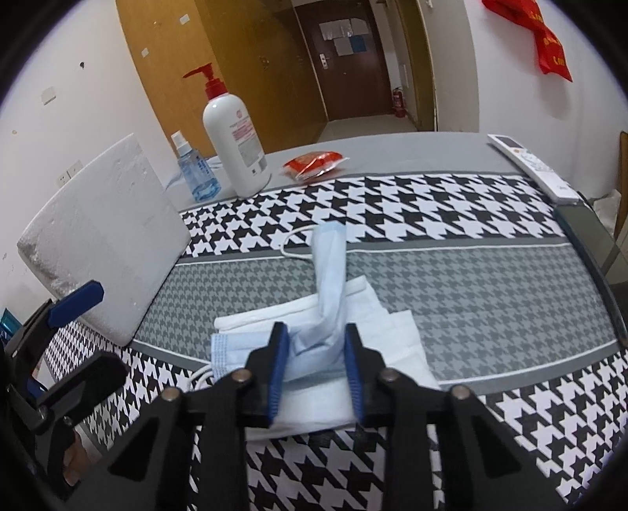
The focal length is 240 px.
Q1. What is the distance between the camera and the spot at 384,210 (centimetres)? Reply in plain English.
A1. Roughly 22.1 cm from the viewpoint.

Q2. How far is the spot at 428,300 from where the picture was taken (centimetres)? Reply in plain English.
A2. Close to 14.6 cm.

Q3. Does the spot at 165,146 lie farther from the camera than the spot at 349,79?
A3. no

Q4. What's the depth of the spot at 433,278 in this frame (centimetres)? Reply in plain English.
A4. I'd estimate 15.6 cm.

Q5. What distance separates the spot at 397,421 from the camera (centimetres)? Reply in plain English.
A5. 5.3 cm, roughly.

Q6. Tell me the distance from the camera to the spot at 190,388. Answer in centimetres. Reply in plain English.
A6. 14.5 cm.

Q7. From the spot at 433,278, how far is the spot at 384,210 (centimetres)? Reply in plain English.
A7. Roughly 9.1 cm in a straight line.

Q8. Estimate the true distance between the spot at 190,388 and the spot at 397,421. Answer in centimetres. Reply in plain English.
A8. It's about 15.5 cm.

